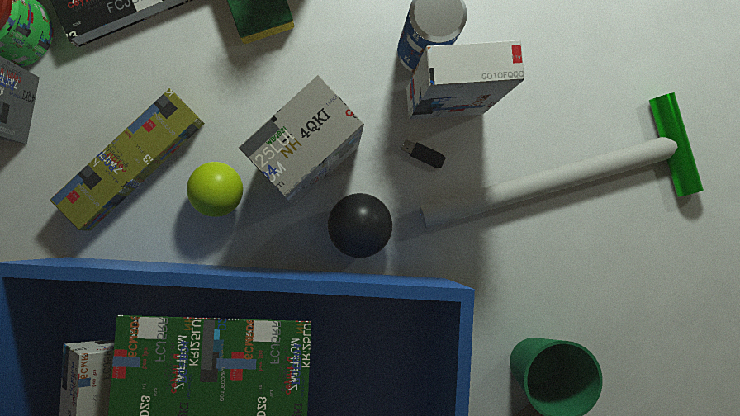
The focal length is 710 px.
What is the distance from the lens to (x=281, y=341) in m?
0.59

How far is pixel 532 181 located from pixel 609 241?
11.4 centimetres

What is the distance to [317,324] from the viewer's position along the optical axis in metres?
0.76

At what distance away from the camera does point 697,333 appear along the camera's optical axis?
0.78m

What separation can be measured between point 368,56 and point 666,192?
1.182 ft

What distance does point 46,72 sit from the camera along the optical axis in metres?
0.76

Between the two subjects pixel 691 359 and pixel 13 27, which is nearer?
pixel 13 27

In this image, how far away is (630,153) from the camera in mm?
761

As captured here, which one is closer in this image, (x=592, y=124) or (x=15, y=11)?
(x=15, y=11)

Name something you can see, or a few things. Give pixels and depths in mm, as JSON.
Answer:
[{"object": "cup", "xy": [557, 375], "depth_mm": 757}, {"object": "ball", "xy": [360, 225], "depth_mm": 702}, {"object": "can", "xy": [429, 28], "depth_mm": 645}, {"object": "box", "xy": [305, 140], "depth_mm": 614}]

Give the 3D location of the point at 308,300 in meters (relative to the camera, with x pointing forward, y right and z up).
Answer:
(0.760, -0.065, -0.099)

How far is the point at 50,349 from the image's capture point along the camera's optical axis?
694 millimetres

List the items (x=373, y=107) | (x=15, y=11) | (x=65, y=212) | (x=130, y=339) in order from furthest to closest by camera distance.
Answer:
(x=373, y=107)
(x=65, y=212)
(x=15, y=11)
(x=130, y=339)

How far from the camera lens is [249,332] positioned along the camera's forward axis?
58.7cm

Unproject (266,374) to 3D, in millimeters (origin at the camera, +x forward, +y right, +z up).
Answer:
(585, -85, -136)

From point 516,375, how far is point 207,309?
0.33 m

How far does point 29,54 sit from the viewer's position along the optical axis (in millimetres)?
732

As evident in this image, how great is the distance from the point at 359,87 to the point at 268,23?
11.7 cm
